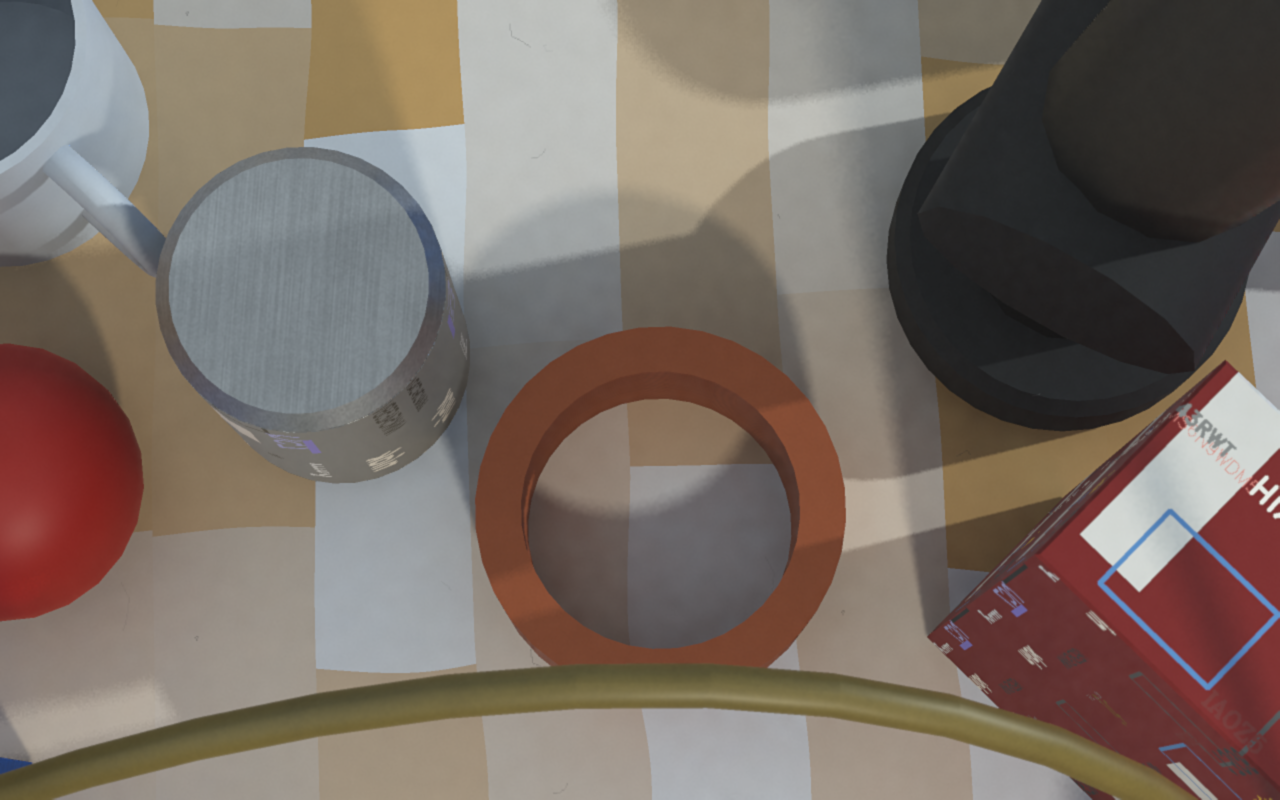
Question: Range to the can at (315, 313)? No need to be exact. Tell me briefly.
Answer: It's roughly 72cm from the lens.

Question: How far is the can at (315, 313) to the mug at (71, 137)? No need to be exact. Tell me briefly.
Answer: That's roughly 9cm.

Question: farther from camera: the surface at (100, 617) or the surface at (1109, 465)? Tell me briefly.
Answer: That would be the surface at (100, 617).

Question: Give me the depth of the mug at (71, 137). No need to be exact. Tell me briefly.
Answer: I'd say 76cm.

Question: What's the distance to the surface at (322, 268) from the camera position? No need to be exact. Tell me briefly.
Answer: 72cm or so.

